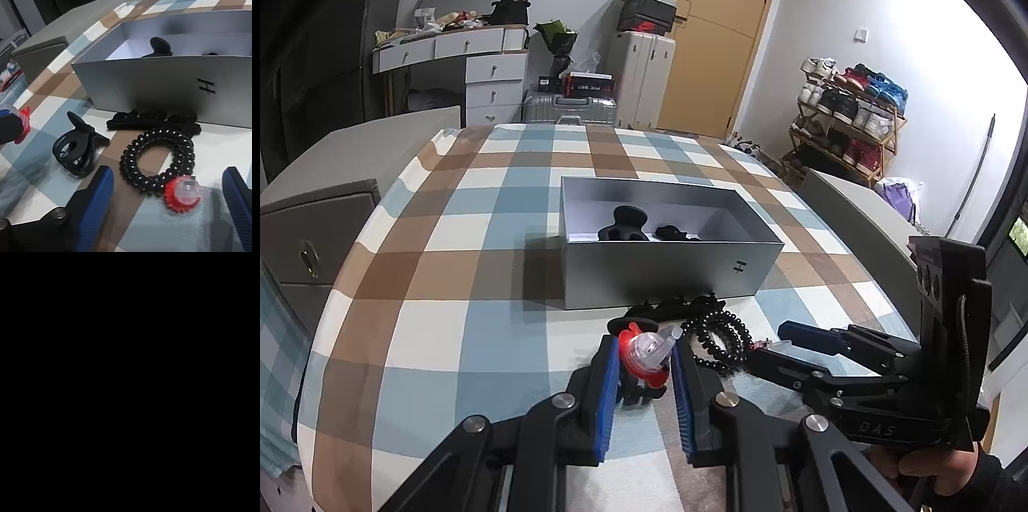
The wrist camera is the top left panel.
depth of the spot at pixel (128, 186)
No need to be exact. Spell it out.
one hundred sixty-two millimetres
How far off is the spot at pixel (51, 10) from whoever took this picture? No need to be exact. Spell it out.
two thousand three hundred ninety-five millimetres
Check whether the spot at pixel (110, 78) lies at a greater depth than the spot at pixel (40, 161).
no
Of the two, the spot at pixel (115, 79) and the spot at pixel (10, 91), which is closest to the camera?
the spot at pixel (115, 79)
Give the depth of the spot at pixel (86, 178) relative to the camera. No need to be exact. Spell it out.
one hundred eighty-six millimetres
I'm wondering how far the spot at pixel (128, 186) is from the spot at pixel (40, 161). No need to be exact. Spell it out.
one hundred twenty-three millimetres
